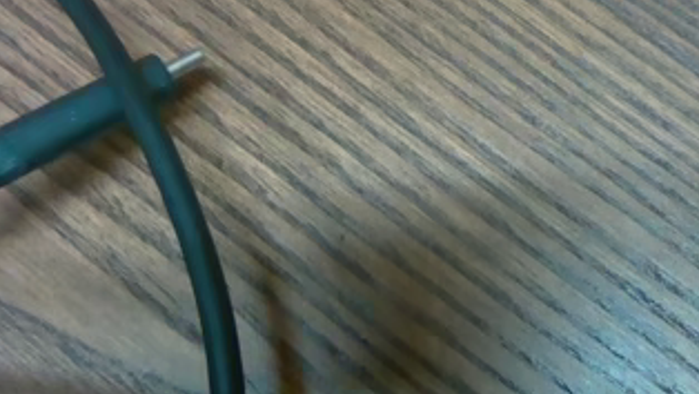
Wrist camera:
In this image, is the surface at x=439, y=312 over 140 mm away from the camera? Return a boolean.
Answer:
False
What's the depth of the surface at x=488, y=58 in this frame? (Unit: mm) Number only.
Answer:
114
The surface at x=308, y=250 is how far from the surface at x=461, y=27? (Unit: mm) Number only.
Answer:
43
What's the 3D distance the surface at x=579, y=176 to the surface at x=439, y=312? (Unit: mm) Number only.
Answer:
30
